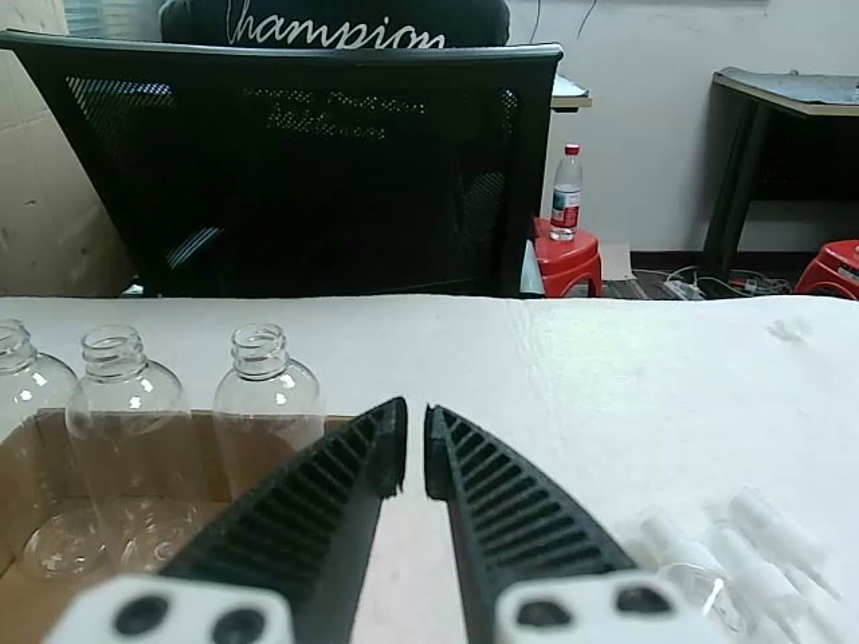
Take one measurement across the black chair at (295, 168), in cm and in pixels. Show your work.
Real span ≈ 45.4 cm
Edge pixels: (81, 163), (541, 175)
Span in pixels = sqrt((541 - 81)^2 + (175 - 163)^2) = 460 px
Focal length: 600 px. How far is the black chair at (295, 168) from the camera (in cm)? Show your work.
Distance from the camera = focal length * real span / span in pixels = 600 * 45.4 / 460 = 59.2 cm
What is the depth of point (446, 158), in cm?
57.2
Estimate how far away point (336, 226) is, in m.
0.63
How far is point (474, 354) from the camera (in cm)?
41.3
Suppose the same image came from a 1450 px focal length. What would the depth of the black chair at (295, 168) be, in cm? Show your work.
Distance from the camera = focal length * real span / span in pixels = 1450 * 45.4 / 460 = 143.1 cm
